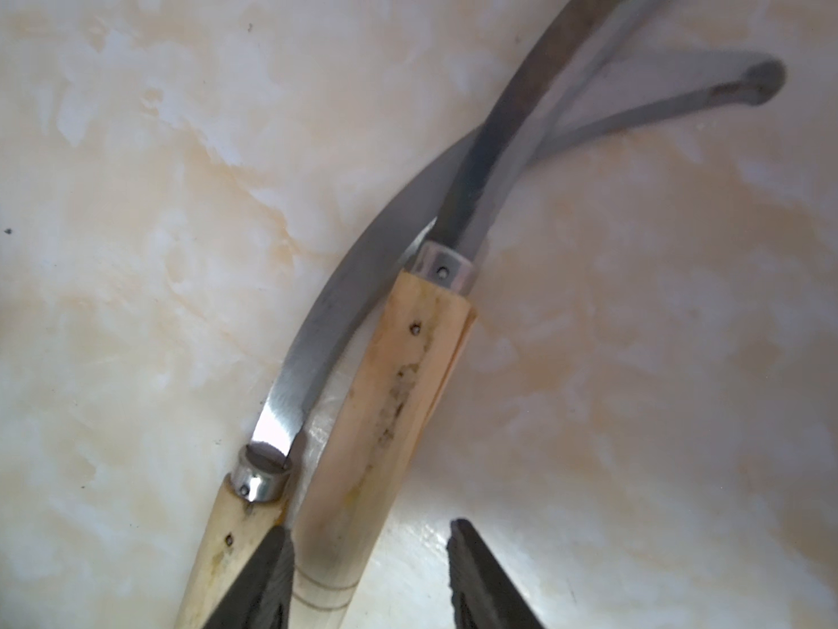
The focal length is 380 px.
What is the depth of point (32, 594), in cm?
14.4
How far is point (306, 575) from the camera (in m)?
0.10
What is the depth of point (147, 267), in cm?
12.7
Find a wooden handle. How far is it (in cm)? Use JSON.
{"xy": [427, 318], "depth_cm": 9.2}
